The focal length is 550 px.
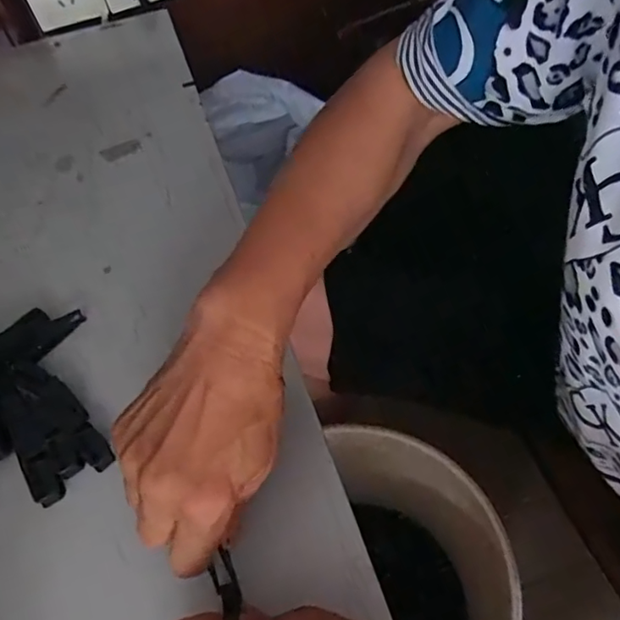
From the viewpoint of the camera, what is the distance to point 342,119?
327mm

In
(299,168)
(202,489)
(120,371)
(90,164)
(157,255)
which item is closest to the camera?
(202,489)

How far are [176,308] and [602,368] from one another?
282mm

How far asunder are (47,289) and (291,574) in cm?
28.7

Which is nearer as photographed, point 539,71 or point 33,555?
point 539,71

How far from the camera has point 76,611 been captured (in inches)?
11.77

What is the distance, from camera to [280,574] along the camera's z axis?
303mm

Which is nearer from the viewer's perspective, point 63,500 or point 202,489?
point 202,489

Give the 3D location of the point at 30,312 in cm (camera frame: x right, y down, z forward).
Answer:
(-20.6, 0.3, 40.7)

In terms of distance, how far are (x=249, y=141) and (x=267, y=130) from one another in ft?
0.112

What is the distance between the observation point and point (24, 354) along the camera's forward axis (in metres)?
0.387

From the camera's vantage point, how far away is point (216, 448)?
0.820ft

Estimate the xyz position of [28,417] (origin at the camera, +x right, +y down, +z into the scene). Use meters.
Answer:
(-0.185, 0.071, 0.357)

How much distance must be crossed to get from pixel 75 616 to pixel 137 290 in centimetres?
22.3

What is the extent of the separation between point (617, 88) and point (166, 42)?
62.9cm

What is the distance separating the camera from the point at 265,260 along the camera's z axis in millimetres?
287

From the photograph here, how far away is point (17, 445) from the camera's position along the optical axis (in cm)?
34.4

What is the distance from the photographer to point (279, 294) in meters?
0.280

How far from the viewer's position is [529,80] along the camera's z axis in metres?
0.285

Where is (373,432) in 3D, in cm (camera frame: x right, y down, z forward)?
(6.5, 12.7, 56.2)

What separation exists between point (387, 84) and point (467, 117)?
1.97 inches

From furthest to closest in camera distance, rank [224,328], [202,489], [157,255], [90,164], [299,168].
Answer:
[90,164] → [157,255] → [299,168] → [224,328] → [202,489]

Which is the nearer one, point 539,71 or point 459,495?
point 539,71
